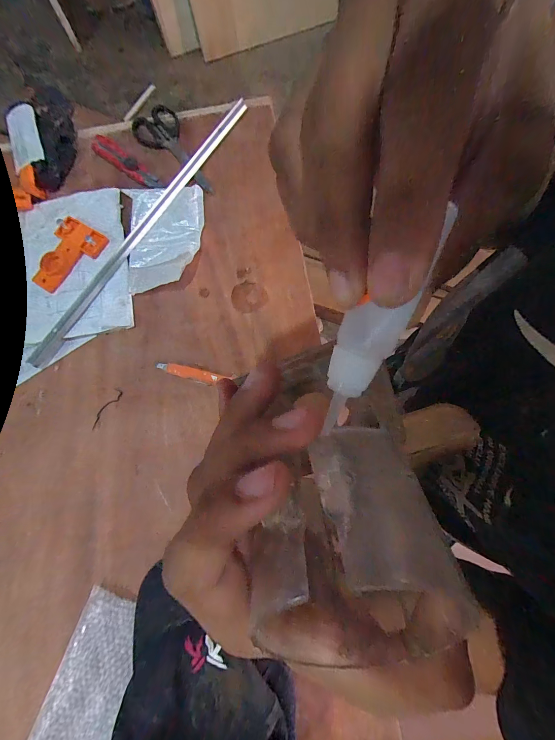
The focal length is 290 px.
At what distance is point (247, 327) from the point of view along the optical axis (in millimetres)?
432

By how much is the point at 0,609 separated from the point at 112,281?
0.452m

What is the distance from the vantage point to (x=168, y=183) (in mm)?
466

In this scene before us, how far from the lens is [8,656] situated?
35.5 centimetres

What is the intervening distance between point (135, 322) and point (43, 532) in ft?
1.010

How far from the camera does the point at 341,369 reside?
0.100m

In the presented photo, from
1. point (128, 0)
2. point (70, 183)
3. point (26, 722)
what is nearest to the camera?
point (26, 722)

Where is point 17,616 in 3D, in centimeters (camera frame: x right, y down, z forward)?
(-32.4, 30.7, 36.3)

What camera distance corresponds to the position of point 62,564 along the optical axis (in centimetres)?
37.7

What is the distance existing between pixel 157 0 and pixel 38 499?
2426 millimetres

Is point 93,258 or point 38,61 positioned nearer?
point 93,258

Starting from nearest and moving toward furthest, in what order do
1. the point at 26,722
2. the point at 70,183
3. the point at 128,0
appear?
the point at 26,722, the point at 70,183, the point at 128,0

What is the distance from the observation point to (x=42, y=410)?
41.4cm

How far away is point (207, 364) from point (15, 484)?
305 mm

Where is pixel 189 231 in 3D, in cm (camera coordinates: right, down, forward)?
(-13.7, -21.7, 45.7)

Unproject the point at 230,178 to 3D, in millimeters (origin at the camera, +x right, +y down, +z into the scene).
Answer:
(-79, -321, 488)

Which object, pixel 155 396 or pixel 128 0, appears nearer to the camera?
pixel 155 396

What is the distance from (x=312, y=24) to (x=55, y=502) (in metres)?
2.637

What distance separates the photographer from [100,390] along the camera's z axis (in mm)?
418

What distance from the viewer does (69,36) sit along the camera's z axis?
156.8cm

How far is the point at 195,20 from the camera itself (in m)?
1.554

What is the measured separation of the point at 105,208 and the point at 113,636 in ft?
1.953
